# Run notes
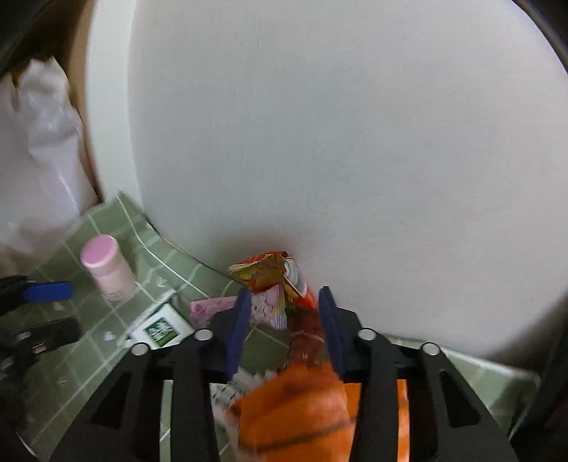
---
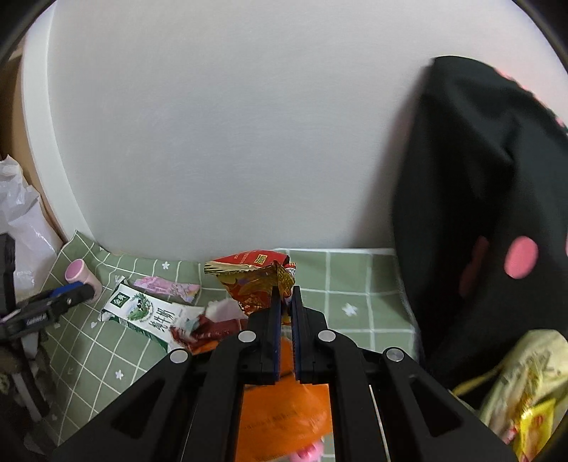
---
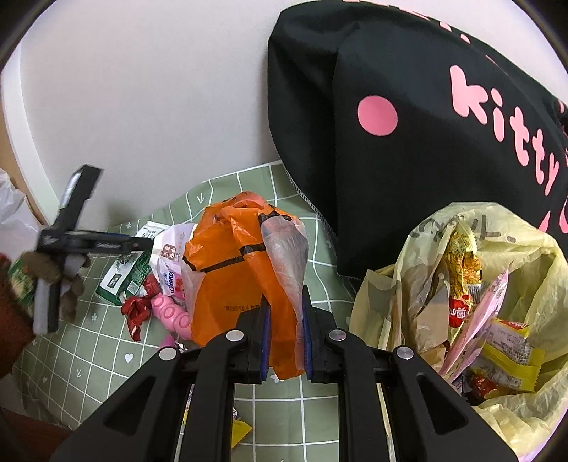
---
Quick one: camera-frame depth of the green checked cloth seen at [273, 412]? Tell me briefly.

Approximately 163 mm.

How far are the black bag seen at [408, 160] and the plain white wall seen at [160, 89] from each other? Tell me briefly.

Just about 310 mm.

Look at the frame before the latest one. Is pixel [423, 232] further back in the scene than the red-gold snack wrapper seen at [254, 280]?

Yes.

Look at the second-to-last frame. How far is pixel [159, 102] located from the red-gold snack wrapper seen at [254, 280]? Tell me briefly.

Estimated: 204 mm.

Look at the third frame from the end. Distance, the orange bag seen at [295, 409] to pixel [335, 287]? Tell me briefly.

Straight line: 98 mm.

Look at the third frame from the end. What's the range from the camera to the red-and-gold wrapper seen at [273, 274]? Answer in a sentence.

Its depth is about 158 mm.

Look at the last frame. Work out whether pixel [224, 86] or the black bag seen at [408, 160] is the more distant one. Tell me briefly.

Pixel [224, 86], I'd say.

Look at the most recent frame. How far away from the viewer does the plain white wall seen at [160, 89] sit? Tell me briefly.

Roughly 210 mm from the viewpoint.

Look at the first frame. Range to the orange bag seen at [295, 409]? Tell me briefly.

Depth: 99 mm.

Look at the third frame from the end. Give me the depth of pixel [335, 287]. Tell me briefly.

168 mm.

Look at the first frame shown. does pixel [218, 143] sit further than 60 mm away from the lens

Yes.

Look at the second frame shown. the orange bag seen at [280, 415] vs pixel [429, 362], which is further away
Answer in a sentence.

Pixel [429, 362] is further away.

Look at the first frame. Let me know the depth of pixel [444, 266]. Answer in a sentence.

Pixel [444, 266] sits about 111 mm away.

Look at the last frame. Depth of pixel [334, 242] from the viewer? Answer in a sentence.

Its depth is about 249 mm.

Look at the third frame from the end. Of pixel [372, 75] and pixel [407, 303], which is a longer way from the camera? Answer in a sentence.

Pixel [407, 303] is further.

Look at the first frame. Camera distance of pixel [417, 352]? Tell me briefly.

Close to 66 mm.

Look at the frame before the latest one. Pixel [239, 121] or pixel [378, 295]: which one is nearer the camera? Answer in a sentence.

Pixel [239, 121] is closer to the camera.

